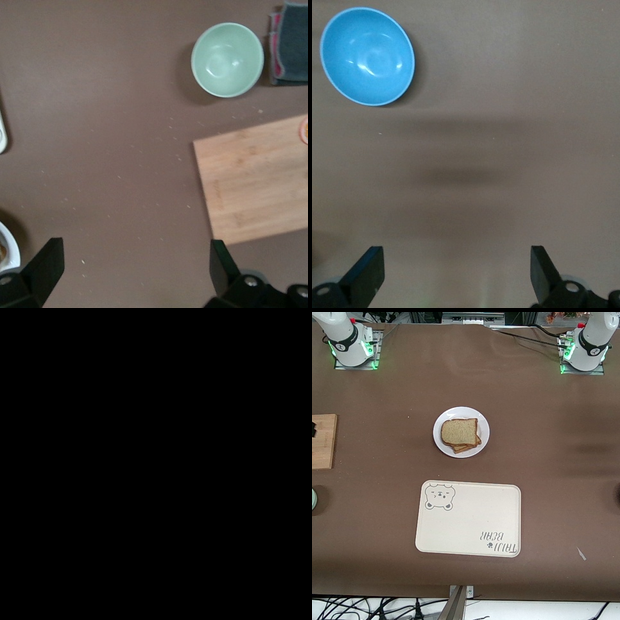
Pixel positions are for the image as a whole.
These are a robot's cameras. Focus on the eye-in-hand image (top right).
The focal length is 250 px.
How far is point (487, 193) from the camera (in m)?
0.49
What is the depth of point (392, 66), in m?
0.40
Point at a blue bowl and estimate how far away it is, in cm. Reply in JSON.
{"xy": [367, 56], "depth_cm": 39.6}
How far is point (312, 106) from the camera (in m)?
0.43
